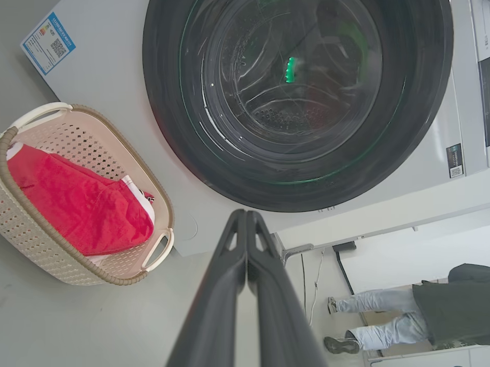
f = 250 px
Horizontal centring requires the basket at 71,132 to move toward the right.
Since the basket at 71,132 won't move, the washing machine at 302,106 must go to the left in the image to meet it.
